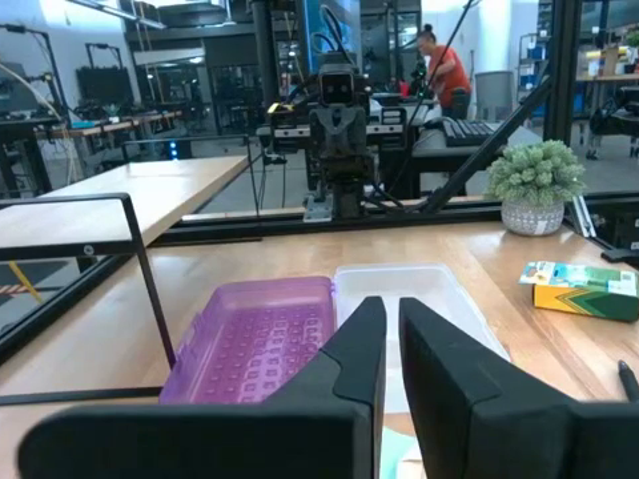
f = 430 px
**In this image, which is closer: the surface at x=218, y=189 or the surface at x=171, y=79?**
surface at x=218, y=189

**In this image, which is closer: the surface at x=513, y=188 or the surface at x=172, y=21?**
surface at x=513, y=188

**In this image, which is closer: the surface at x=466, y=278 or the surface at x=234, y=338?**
surface at x=234, y=338

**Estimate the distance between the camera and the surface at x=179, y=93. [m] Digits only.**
4.285

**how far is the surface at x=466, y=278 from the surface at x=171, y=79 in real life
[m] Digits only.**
4.346

